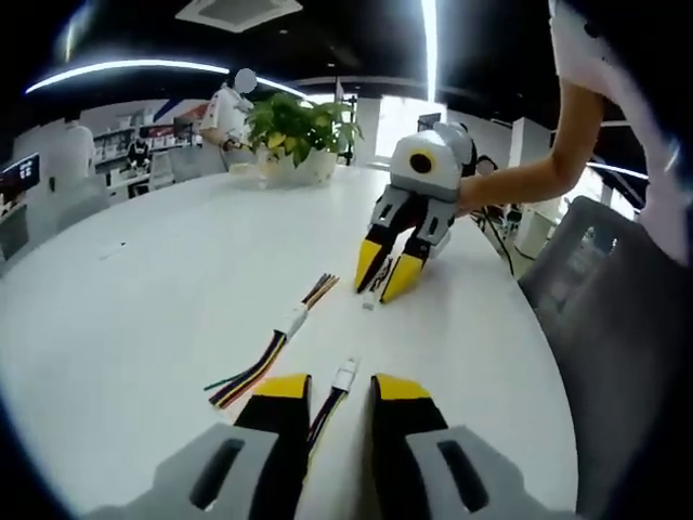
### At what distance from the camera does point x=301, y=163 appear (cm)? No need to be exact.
Looks like 64 cm.

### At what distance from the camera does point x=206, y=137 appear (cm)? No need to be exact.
Looks like 103 cm.

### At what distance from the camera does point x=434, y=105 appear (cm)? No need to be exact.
Looks like 394 cm.

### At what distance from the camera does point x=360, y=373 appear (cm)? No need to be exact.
Looks like 14 cm.

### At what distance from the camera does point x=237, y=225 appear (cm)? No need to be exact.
Looks like 34 cm.

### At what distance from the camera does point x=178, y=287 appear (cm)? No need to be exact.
Looks like 18 cm.

